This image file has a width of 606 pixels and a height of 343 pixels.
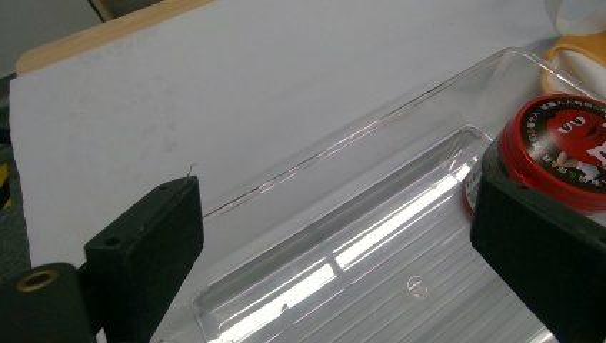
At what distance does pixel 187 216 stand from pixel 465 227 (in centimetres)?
19.4

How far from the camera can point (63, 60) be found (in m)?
0.338

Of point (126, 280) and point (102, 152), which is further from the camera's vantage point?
point (102, 152)

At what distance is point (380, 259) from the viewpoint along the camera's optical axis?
0.677 feet

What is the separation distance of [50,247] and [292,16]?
0.317m

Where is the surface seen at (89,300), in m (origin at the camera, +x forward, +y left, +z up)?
(0.063, 0.044, -0.026)

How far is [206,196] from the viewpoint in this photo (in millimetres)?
241

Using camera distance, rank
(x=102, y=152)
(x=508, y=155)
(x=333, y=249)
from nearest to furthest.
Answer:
(x=508, y=155)
(x=333, y=249)
(x=102, y=152)

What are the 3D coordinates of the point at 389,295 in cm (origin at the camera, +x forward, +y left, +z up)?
(19.5, -5.4, -7.8)

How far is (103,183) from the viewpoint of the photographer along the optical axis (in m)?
0.254

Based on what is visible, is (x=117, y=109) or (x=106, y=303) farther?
(x=117, y=109)

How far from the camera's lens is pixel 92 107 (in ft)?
0.982

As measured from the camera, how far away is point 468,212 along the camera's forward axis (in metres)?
0.219

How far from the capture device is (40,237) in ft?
0.761

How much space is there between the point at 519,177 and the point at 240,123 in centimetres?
21.0

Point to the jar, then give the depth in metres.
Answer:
(565, 146), 0.150 metres

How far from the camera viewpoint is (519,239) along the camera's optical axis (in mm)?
75
